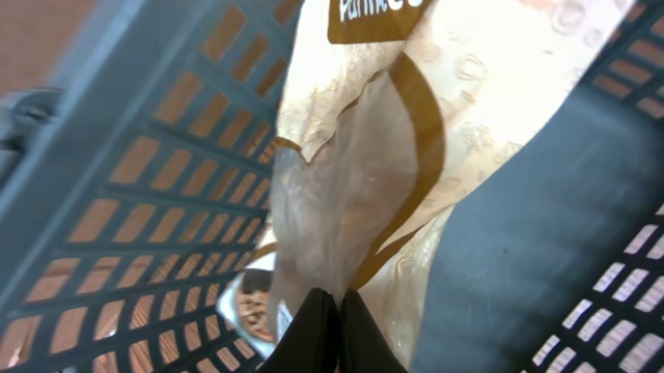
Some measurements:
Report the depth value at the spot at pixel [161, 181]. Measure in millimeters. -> 180mm
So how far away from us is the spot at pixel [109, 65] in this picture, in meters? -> 0.127m
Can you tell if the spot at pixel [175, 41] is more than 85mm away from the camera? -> yep
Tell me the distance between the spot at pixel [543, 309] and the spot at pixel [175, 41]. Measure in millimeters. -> 325mm
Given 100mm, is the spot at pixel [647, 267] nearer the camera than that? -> nope
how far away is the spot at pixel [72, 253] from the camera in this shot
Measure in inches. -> 6.4in
